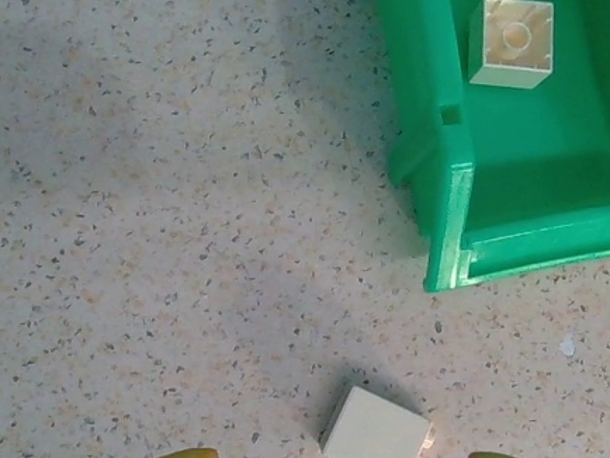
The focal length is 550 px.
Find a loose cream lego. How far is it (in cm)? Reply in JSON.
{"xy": [377, 436], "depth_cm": 22.9}
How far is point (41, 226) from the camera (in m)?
0.233
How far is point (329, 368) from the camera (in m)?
0.243
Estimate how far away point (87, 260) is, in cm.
23.4
